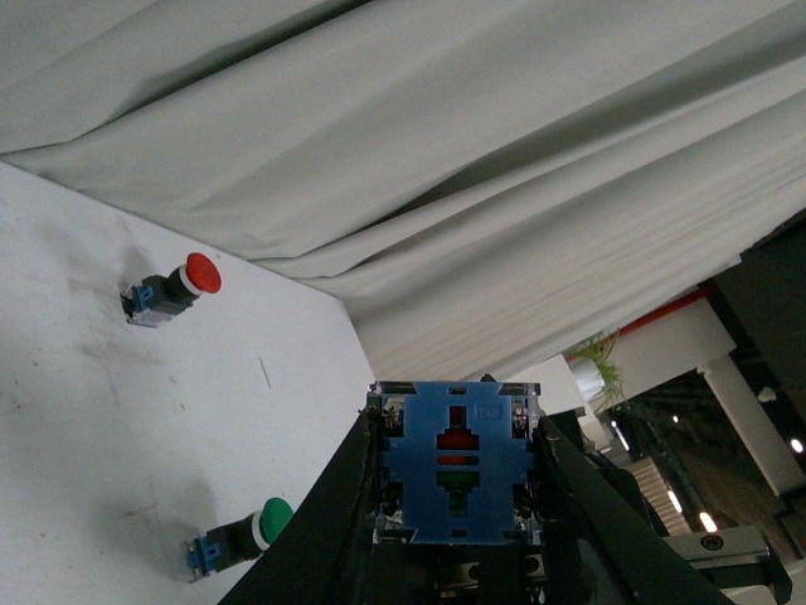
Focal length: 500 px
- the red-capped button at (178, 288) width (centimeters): 3.4
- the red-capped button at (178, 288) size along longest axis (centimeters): 8.6
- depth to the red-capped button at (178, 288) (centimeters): 42.0
